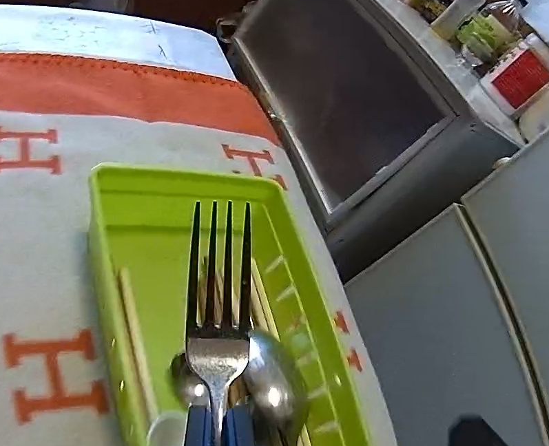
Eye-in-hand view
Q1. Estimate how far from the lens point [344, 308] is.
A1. Its depth is about 30.4 cm.

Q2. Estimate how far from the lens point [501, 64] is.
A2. Its depth is about 65.2 cm.

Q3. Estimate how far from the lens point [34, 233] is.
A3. Its depth is about 20.8 cm.

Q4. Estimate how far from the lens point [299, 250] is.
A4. Its depth is about 24.5 cm.

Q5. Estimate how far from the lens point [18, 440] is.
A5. Its depth is about 14.4 cm.

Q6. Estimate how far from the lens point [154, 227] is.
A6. Its depth is about 25.0 cm.

